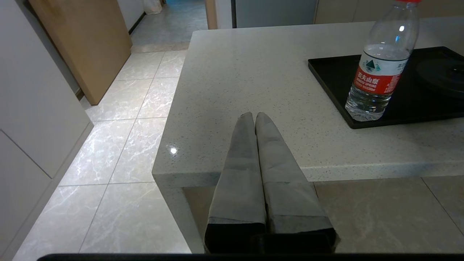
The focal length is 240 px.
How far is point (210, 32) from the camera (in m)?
0.843
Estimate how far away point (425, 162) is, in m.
0.372
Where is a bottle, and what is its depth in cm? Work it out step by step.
Position in the image: (393, 33)
Opposite edges: (363, 50), (404, 66)
Size in the image = sqrt((404 - 363)^2 + (66 - 50)^2) = 44 px
Real size: about 6.6 cm
Depth = focal length * real size / size in the image = 240 * 6.6 / 44 = 36.0 cm
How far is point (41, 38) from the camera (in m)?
1.590
